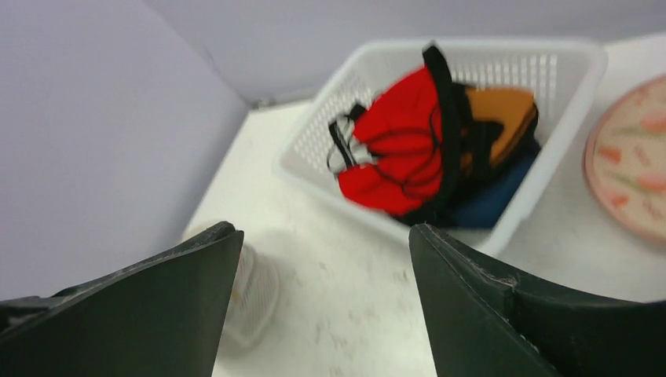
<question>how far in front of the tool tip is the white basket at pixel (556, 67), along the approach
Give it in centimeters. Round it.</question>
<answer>Roughly 24 centimeters ahead of the tips.</answer>
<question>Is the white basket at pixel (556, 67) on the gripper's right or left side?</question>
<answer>Should be right.</answer>
